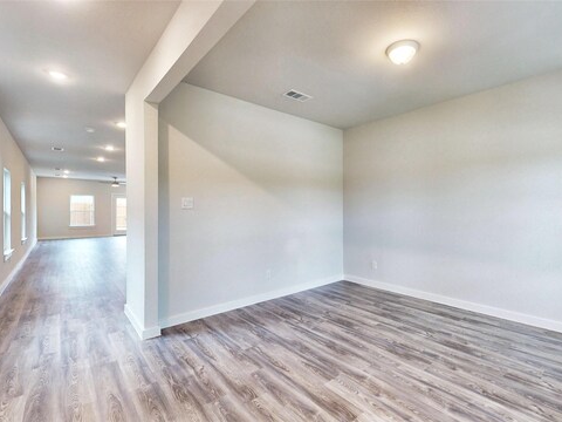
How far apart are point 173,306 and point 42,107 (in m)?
3.14

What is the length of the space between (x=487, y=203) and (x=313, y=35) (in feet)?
8.55

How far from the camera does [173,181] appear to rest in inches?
123

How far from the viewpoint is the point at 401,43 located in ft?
7.17

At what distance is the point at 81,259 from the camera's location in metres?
7.24

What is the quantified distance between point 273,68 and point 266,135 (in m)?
1.13

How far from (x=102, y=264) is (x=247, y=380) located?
5723mm

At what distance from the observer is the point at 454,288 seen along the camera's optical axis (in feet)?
10.9

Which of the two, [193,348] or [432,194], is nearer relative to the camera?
[193,348]

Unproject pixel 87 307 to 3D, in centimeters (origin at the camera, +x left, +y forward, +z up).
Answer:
(232, 377, -117)

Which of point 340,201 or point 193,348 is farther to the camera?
point 340,201

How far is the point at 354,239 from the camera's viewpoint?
455cm

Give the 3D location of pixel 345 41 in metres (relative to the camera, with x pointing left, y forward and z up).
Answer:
(-0.54, 2.26, 1.36)

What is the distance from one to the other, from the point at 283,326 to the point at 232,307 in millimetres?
800

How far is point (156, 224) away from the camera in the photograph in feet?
9.39

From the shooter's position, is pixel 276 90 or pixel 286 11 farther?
pixel 276 90

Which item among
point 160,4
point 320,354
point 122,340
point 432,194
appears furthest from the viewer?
point 432,194

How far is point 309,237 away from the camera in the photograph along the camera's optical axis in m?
4.30

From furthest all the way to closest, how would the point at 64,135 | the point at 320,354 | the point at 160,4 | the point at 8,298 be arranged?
the point at 64,135 → the point at 8,298 → the point at 320,354 → the point at 160,4

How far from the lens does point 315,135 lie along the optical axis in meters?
4.38

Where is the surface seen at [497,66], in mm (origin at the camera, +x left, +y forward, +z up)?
(-2048, 2497, 1367)

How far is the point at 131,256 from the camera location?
3.26 m

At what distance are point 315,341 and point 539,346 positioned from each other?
6.46 feet
